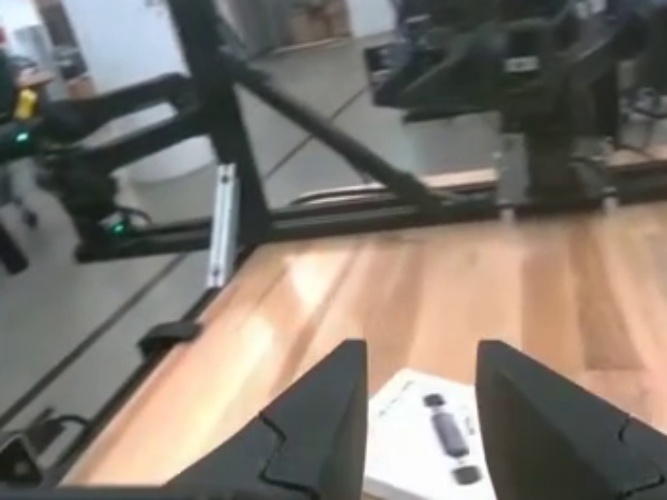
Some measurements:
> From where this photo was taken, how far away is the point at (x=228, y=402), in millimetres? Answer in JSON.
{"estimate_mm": 486}
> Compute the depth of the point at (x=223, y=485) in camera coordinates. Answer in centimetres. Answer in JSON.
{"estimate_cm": 5.9}
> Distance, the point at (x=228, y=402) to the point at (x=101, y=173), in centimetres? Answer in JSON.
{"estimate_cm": 48.1}
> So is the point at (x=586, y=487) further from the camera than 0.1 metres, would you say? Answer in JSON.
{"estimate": false}
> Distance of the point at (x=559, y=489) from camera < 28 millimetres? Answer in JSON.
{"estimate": false}
